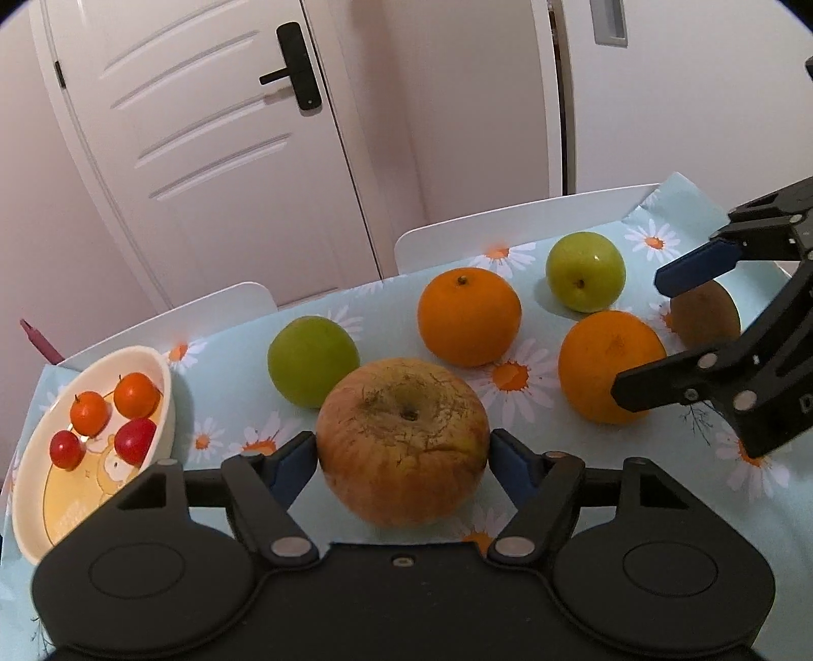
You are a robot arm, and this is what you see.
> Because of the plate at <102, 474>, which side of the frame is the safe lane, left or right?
right
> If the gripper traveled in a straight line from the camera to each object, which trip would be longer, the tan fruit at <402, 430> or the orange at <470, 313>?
the orange
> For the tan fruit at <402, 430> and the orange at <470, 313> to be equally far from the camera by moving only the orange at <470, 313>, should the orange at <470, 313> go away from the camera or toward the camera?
toward the camera
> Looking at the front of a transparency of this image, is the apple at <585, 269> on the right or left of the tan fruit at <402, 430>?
right
